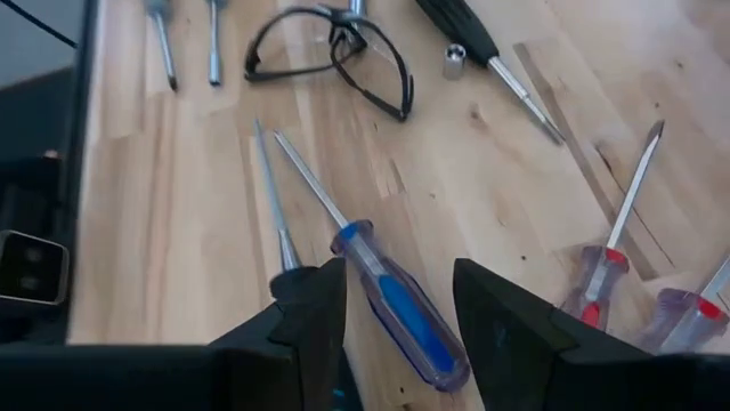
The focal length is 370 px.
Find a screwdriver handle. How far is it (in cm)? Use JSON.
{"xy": [402, 306], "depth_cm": 19.8}
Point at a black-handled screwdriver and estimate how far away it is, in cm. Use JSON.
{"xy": [452, 16], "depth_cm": 28.5}
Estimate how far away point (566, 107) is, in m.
0.27
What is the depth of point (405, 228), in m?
0.24
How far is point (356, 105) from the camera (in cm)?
28.9
